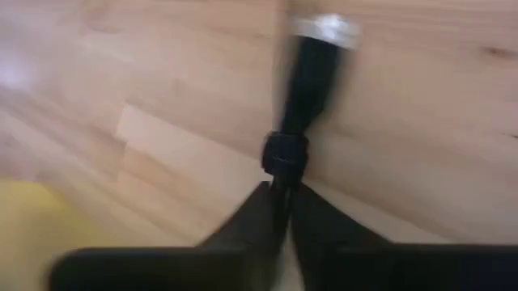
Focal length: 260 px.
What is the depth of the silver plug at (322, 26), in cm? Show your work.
Real span ~ 2.6 cm
Opposite edges: (298, 19), (354, 35)
Span in pixels = sqrt((354 - 298)**2 + (35 - 19)**2) = 58 px
Distance from the camera = focal length * real span / span in pixels = 260 * 2.6 / 58 = 11.7 cm
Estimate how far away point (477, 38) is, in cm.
9.2
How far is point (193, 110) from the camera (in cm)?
14.2
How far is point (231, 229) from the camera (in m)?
0.065
